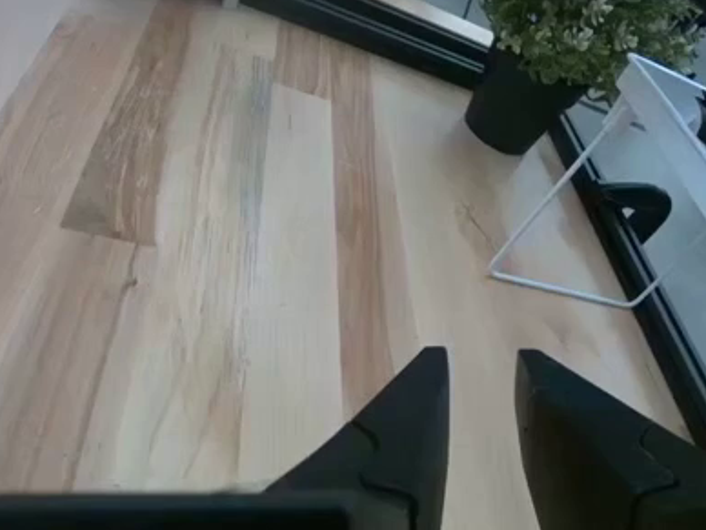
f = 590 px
Figure out whether the spot at (219, 275) or the spot at (626, 503) is nearer the camera. Answer in a sentence.
Of the spot at (626, 503) and the spot at (219, 275), nearest the camera position is the spot at (626, 503).
From where this photo was taken, how far away is the spot at (366, 82), in cm? Answer in a sentence.
From the viewpoint of this photo, the spot at (366, 82) is 47.4 centimeters away.
What is the direct line distance between the spot at (439, 161) and the spot at (626, 503), in cm? Answer in a sentence.
The distance from the spot at (439, 161) to the spot at (626, 503) is 39.4 centimeters.
Determine whether the spot at (555, 332) or the spot at (439, 161) is closer to the camera. Answer in a sentence.
Measured from the camera, the closer of the spot at (555, 332) and the spot at (439, 161) is the spot at (555, 332).
Of the spot at (84, 485) and the spot at (42, 55), which sits deeper in the scene? Answer in a sentence.
Out of the spot at (84, 485) and the spot at (42, 55), the one further from the camera is the spot at (42, 55).
distance from the spot at (219, 275) to the spot at (84, 485), in cm? Answer in a sentence.
The distance separating the spot at (219, 275) and the spot at (84, 485) is roughly 10.8 centimeters.
